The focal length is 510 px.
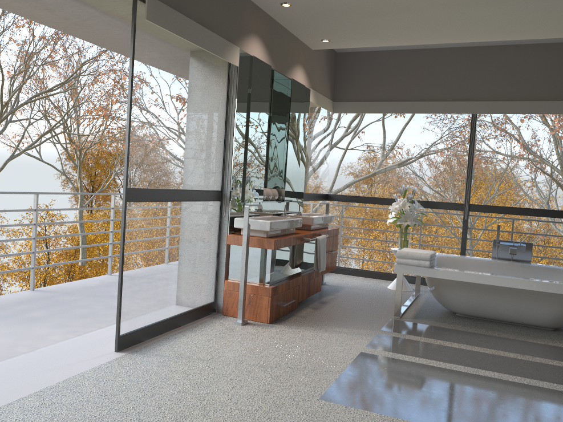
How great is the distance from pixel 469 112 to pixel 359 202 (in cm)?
176

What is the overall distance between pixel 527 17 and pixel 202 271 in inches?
179

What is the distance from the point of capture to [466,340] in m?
4.15

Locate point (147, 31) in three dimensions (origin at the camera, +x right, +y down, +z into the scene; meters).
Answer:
(-1.92, -2.58, 7.22)

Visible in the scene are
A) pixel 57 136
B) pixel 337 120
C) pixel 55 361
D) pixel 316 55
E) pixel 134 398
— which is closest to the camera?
pixel 134 398

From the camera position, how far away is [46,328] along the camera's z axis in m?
3.72

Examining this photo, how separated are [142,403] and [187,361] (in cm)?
65

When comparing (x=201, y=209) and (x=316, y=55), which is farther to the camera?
(x=201, y=209)

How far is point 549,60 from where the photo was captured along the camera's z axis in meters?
5.84

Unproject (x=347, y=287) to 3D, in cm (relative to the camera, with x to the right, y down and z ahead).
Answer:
(78, 91, 601)

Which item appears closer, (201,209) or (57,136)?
(201,209)

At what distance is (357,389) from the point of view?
2.98m

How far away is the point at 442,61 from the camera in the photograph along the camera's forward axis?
631cm

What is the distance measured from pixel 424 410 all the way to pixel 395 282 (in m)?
3.42

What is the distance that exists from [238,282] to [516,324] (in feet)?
8.66

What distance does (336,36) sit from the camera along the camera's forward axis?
17.6 feet

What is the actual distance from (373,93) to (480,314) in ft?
10.5

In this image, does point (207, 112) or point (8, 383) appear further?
point (207, 112)

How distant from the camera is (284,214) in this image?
16.2 feet

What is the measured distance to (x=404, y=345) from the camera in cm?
390

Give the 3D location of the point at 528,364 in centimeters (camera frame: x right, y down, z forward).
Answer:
(177, 110, 365)

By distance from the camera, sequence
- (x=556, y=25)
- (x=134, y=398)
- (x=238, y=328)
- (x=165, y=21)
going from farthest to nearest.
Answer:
(x=556, y=25) > (x=238, y=328) > (x=165, y=21) > (x=134, y=398)

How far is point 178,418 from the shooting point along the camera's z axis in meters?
2.47
